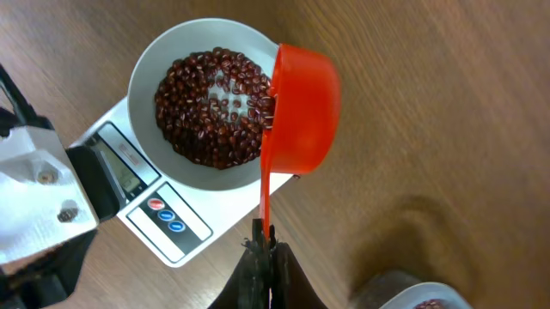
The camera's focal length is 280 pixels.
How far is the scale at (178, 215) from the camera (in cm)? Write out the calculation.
Actual size ≈ 15.4 cm
Edges: (104, 114), (223, 233)
Size in pixels = sqrt((223 - 104)^2 + (233 - 114)^2) = 168 px
Distance = focal length * actual size / size in pixels = 280 * 15.4 / 168 = 25.7 cm
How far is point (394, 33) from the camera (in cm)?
28.8
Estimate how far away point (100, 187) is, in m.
0.142
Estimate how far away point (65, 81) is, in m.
0.259
